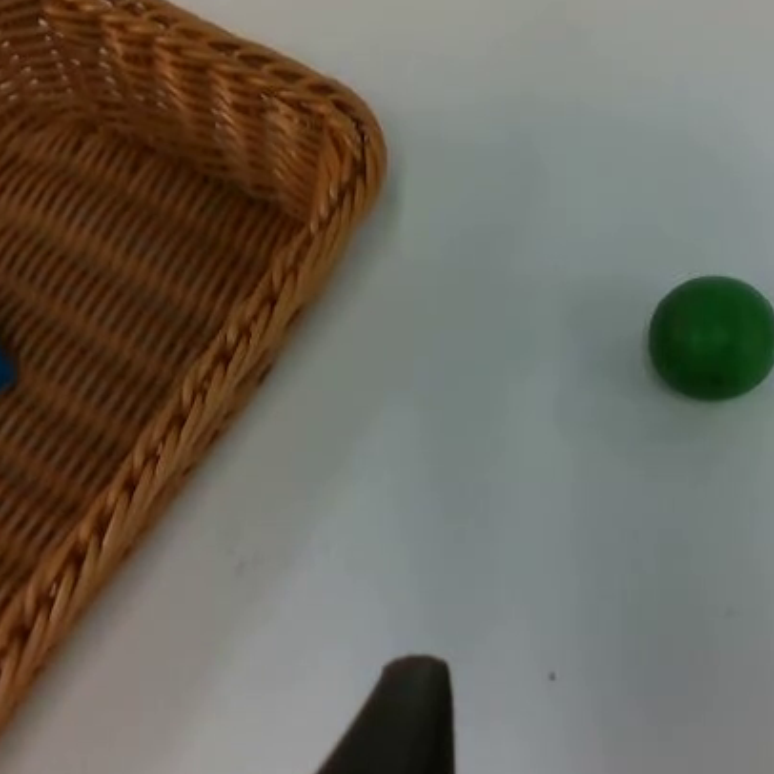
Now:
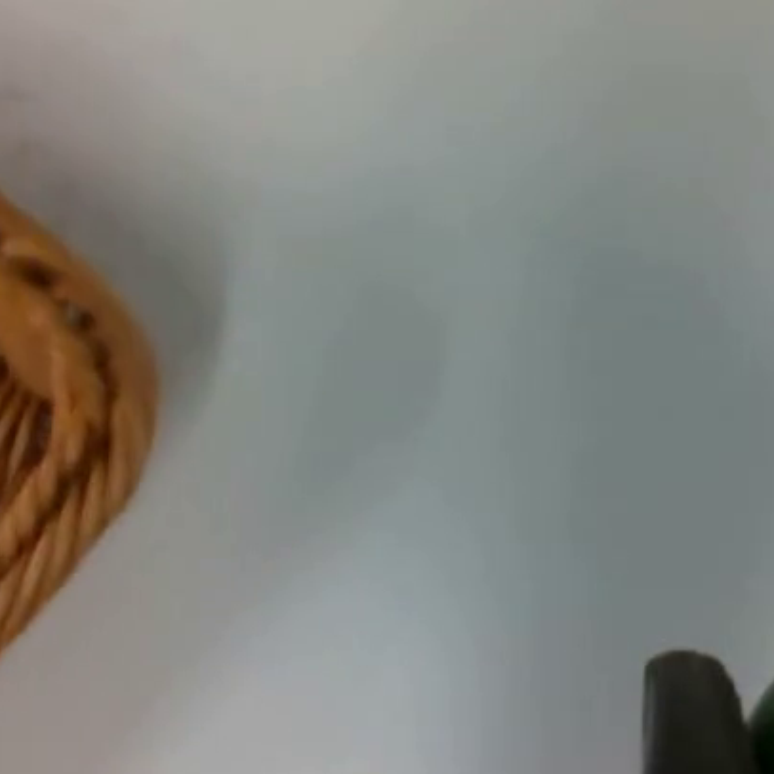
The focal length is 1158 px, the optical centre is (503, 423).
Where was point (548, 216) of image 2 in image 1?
[577, 111]
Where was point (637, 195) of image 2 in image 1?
[632, 95]
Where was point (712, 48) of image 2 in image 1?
[666, 14]
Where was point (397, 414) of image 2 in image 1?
[497, 228]
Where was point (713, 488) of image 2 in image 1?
[705, 250]
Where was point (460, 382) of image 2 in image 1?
[534, 206]
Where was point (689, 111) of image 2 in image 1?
[657, 48]
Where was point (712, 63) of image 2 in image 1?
[667, 22]
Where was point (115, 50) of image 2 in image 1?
[306, 54]
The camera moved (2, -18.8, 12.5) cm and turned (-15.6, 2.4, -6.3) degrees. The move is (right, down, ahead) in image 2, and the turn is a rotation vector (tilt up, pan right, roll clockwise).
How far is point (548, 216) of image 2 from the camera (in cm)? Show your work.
Match in image 1: (577, 111)
Lens distortion: small
Without the rotation = (577, 111) rotated by (15.6, -2.4, 6.3) degrees = (591, -253)
Parallax in y = -253 - 216 = -469 px
Pixels from centre = -253 - 423 = -676 px
Depth = (focal length × move down - pixels from centre × move ahead) / parallax = (1158 × (-18.8) - (-676) × 12.5) / (-469) = (-21770.4 - (-8450)) / (-469) = -13320.4 / (-469) = 28.4 cm
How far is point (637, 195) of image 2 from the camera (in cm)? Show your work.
Match in image 1: (632, 95)
Lens distortion: small
Without the rotation = (632, 95) rotated by (15.6, -2.4, 6.3) degrees = (654, -264)
Parallax in y = -264 - 195 = -459 px
Pixels from centre = -264 - 423 = -687 px
Depth = (focal length × move down - pixels from centre × move ahead) / parallax = (1158 × (-18.8) - (-687) × 12.5) / (-459) = (-21770.4 - (-8587.5)) / (-459) = -13182.9 / (-459) = 28.7 cm
